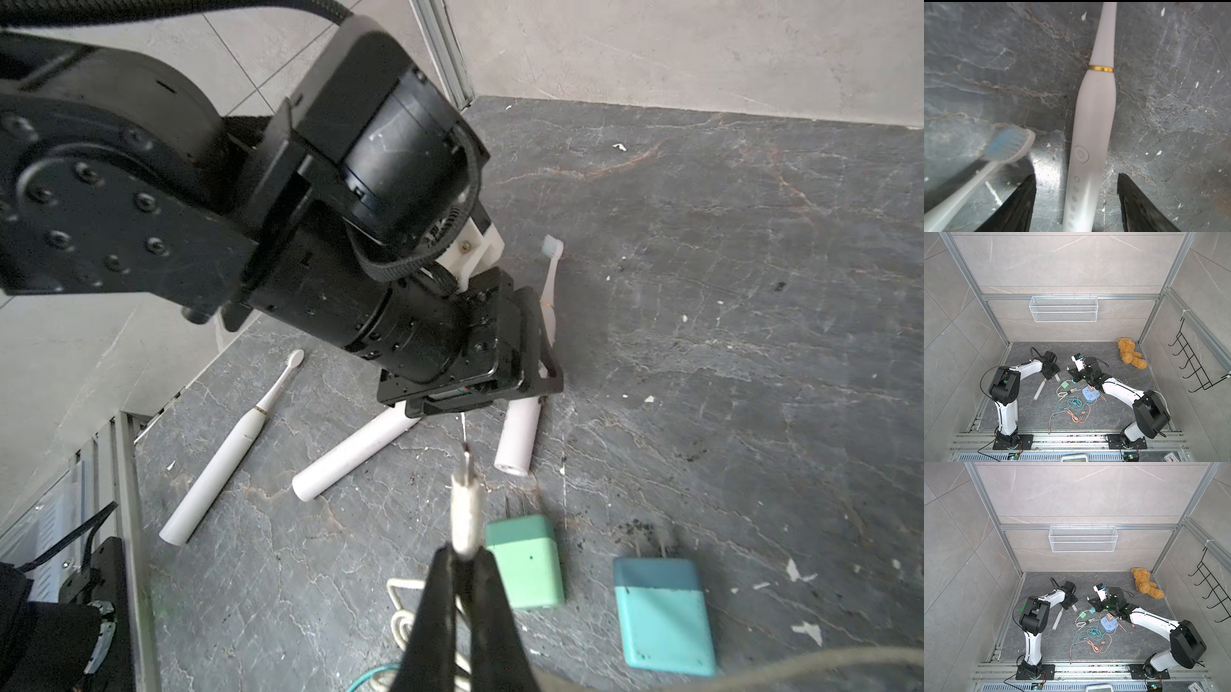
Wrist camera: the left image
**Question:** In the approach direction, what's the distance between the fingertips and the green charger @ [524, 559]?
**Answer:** 9.1 cm.

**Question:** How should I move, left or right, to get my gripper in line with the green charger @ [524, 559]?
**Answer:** Right.

